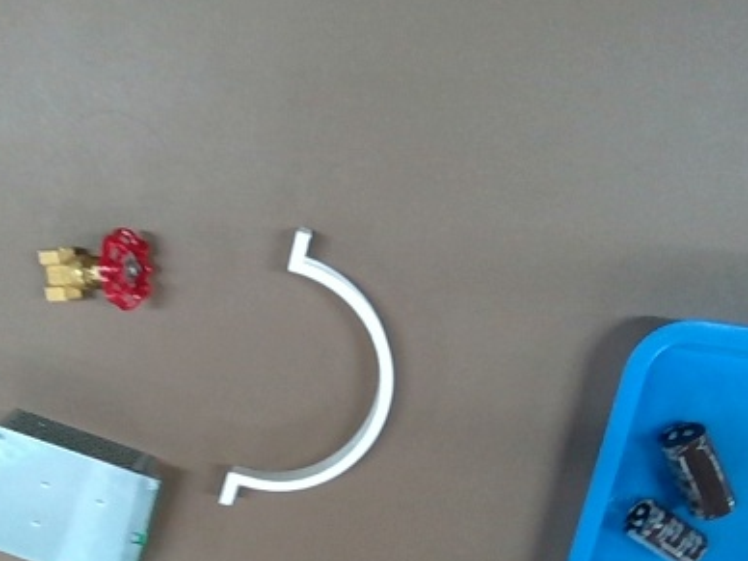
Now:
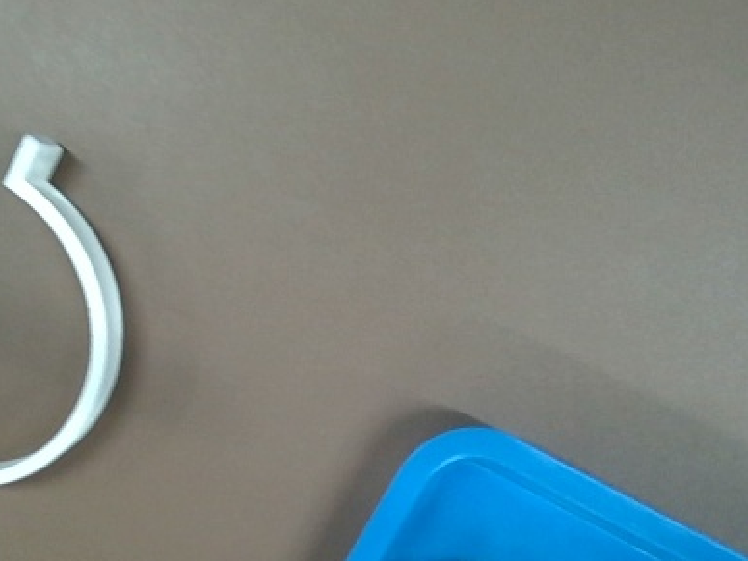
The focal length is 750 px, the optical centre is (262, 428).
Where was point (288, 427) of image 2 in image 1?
[524, 368]
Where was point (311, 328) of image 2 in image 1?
[522, 294]
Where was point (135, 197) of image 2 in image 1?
[371, 246]
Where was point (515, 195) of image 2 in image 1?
[646, 153]
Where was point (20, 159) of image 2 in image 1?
[296, 248]
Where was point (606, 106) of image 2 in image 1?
[695, 71]
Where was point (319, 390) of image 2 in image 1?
[539, 335]
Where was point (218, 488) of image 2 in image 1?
[484, 428]
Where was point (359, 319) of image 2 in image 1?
[556, 276]
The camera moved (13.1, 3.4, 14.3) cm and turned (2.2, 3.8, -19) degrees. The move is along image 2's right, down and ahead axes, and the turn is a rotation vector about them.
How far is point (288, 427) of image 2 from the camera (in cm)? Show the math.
Match in image 1: (524, 368)
Lens distortion: small
Without the rotation = (524, 368) rotated by (-2.2, -3.8, 19) degrees = (471, 476)
Shift in x = 471 - 288 = 183 px
Pixels from centre = 471 - 262 = 209 px
Depth = (focal length * move right - pixels from centre * move ahead) / shift = (750 * 13.1 - 209 * 14.3) / 183 = (9825 - 2988.7) / 183 = 6836.3 / 183 = 37.4 cm
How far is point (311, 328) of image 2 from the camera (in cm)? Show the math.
Match in image 1: (522, 294)
Lens distortion: small
Without the rotation = (522, 294) rotated by (-2.2, -3.8, 19) degrees = (491, 407)
Shift in x = 491 - 311 = 180 px
Pixels from centre = 491 - 262 = 229 px
Depth = (focal length * move right - pixels from centre * move ahead) / shift = (750 * 13.1 - 229 * 14.3) / 180 = (9825 - 3274.7) / 180 = 6550.3 / 180 = 36.4 cm
